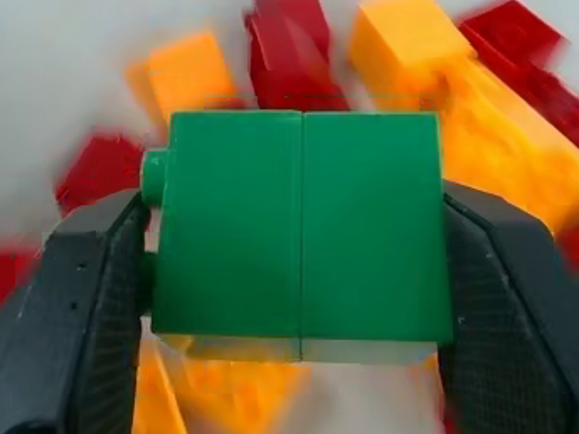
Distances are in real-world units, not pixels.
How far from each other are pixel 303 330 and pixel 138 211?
1.11 inches

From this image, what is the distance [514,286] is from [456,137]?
145mm

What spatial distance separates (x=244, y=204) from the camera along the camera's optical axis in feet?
0.297

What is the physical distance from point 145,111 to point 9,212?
0.189 ft

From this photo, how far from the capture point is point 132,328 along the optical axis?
0.083 metres

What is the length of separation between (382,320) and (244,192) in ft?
0.081

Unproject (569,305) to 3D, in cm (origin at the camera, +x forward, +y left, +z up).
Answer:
(6.9, -2.8, -0.9)

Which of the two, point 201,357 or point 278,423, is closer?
point 201,357

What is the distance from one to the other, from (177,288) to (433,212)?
0.116 feet

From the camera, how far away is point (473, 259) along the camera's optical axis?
0.260ft

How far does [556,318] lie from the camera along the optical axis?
67 millimetres

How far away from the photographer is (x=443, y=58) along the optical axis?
0.220 meters

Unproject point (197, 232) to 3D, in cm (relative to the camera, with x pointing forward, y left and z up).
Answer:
(8.9, 1.2, -0.2)

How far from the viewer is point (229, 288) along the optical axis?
0.087 metres

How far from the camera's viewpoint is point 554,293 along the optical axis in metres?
0.070

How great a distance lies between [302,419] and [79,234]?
12.1 cm

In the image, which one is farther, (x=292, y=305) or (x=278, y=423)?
(x=278, y=423)

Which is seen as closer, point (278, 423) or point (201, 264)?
point (201, 264)

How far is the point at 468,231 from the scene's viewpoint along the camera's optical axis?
82 millimetres

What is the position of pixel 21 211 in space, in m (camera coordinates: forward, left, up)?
(0.211, 0.087, 0.002)

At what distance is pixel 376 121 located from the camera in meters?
0.095
